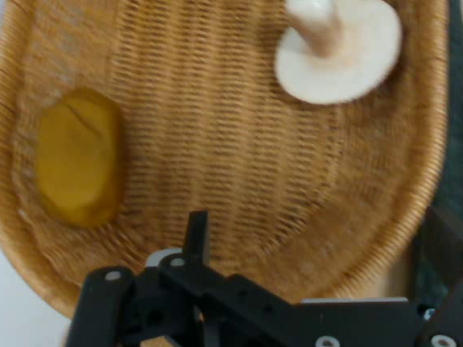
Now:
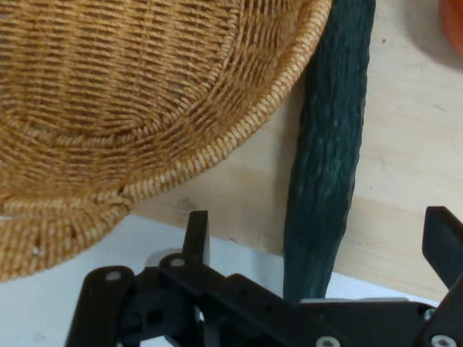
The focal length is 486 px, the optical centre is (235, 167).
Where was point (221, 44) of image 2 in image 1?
[328, 170]
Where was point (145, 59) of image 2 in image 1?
[262, 187]
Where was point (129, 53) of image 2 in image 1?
[248, 184]
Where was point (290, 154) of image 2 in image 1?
[402, 268]
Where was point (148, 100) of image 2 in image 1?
[266, 224]
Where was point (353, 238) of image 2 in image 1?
out of view
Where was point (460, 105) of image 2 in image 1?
out of view
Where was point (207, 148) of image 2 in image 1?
[345, 288]
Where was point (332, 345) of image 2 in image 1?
on the gripper
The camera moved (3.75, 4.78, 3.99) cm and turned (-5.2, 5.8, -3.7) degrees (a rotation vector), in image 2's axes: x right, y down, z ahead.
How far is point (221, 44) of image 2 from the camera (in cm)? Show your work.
In image 1: (328, 170)
Lens distortion: small
With the camera's turn undone = (328, 170) rotated by (5.2, -5.8, 3.7) degrees = (279, 130)
Disparity in y = 130 − 44 = 86 px
Pixels from centre = 130 − 167 = -37 px
Depth = (focal length × move down − pixels from centre × move ahead) ÷ disparity = (486 × 4.78 − (-37) × 3.99) ÷ 86 = (2323.08 − (-147.63)) ÷ 86 = 2470.71 ÷ 86 = 28.7 cm
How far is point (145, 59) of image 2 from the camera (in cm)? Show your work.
In image 1: (262, 187)
Lens distortion: small
With the camera's turn undone = (262, 187) rotated by (5.2, -5.8, 3.7) degrees = (213, 143)
Disparity in y = 143 − 59 = 84 px
Pixels from centre = 143 − 167 = -24 px
Depth = (focal length × move down − pixels from centre × move ahead) ÷ disparity = (486 × 4.78 − (-24) × 3.99) ÷ 84 = (2323.08 − (-95.76)) ÷ 84 = 2418.84 ÷ 84 = 28.8 cm
